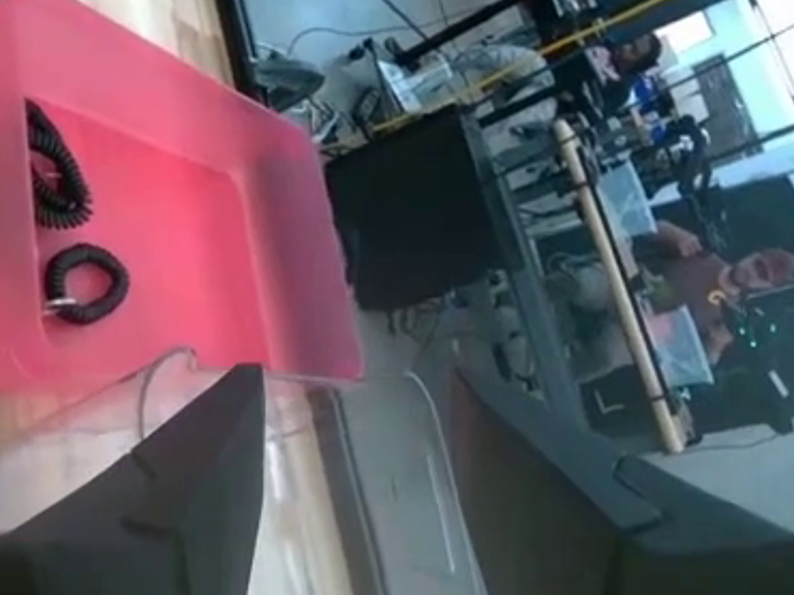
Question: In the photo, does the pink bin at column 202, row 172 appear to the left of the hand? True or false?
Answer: True

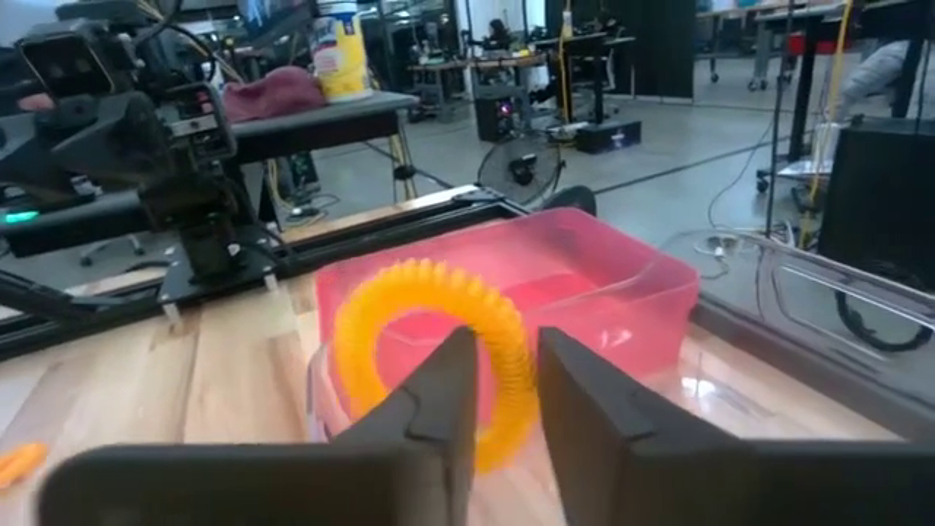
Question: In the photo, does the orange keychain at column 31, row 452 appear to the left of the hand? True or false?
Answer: True

